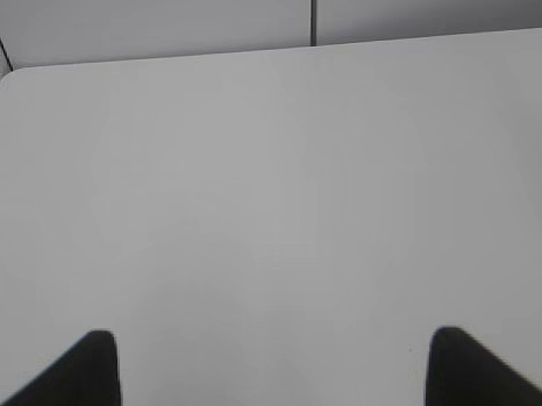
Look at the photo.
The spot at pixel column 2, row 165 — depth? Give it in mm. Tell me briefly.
It's roughly 558 millimetres from the lens.
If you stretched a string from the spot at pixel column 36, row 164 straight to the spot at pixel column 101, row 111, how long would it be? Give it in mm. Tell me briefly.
Straight line: 100 millimetres.
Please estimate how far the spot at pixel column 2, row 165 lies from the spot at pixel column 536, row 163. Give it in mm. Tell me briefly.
502 millimetres
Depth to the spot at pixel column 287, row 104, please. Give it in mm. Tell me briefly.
Somewhere near 614 millimetres.
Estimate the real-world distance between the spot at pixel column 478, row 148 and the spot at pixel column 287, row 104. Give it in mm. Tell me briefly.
I'd say 198 millimetres.
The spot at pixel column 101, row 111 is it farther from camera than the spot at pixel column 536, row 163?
yes
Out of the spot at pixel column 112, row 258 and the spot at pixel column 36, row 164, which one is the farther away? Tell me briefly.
I think the spot at pixel column 36, row 164.
